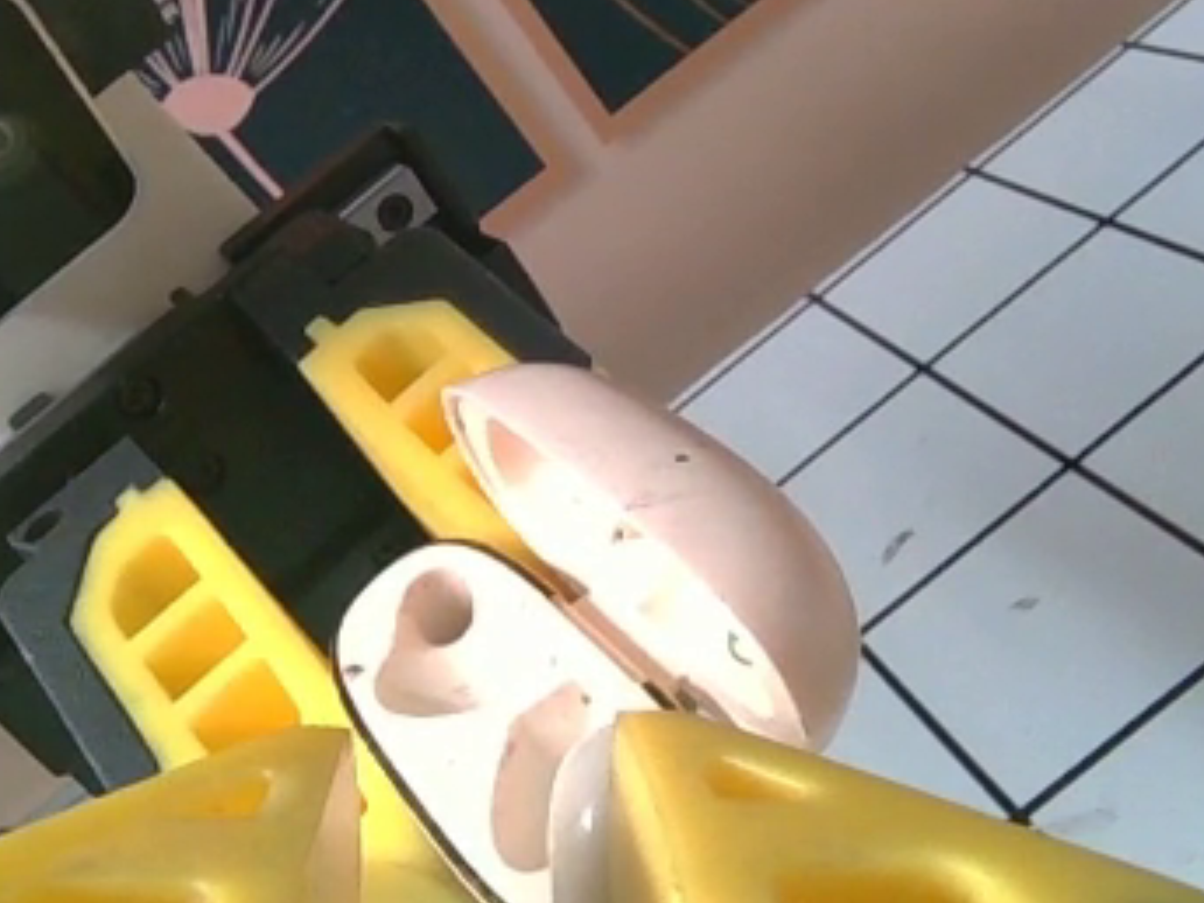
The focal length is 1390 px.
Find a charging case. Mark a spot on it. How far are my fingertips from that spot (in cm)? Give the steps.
Where the fingertips would meet: pixel (481, 790), depth ≈ 9.3 cm
Charging case: pixel (680, 589), depth ≈ 12.2 cm
Forward = object depth - fingertip depth = 12.2 - 9.3 = 2.9 cm
Right of the fingertips ≈ 1.8 cm
Down from the fingertips ≈ -0.7 cm
Distance = √(forward² + right² + down²) = √(2.9² + 1.8² + (-0.7)²) = 3.5 cm
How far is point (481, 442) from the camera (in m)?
0.150
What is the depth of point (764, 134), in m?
0.741
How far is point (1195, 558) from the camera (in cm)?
43.2
